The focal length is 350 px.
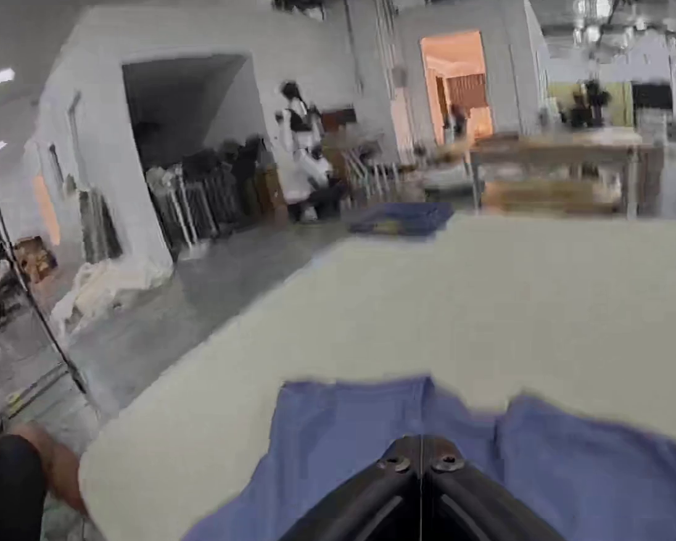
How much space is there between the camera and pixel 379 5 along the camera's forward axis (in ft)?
16.38

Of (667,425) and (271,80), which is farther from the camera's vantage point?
(271,80)

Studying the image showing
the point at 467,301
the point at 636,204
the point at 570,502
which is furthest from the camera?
the point at 636,204

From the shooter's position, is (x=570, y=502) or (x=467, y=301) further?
(x=467, y=301)

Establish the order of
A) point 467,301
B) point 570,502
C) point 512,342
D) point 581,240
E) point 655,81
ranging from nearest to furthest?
point 570,502
point 512,342
point 467,301
point 581,240
point 655,81

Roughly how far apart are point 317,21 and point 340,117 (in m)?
1.96

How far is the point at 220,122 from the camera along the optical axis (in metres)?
5.07

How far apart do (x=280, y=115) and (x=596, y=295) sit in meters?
3.52

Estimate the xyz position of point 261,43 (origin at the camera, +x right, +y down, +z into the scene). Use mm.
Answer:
(-1257, -3225, 4389)

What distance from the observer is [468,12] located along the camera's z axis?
15.524ft

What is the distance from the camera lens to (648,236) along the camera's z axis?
0.60 metres

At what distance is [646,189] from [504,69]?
199.28 inches

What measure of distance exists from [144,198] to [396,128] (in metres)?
4.21

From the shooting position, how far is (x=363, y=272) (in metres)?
0.77

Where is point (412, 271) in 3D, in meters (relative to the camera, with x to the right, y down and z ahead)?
(0.153, 0.002, 0.714)

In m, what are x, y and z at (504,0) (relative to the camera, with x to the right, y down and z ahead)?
(2.504, -4.640, 4.320)

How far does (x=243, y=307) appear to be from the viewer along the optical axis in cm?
226.5

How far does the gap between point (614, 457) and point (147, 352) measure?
2.36 meters

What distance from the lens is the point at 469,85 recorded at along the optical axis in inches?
222.73

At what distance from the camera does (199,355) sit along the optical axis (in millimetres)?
605

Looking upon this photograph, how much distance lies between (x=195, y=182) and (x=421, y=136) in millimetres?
4148

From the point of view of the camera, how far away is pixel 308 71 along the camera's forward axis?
512.0 cm
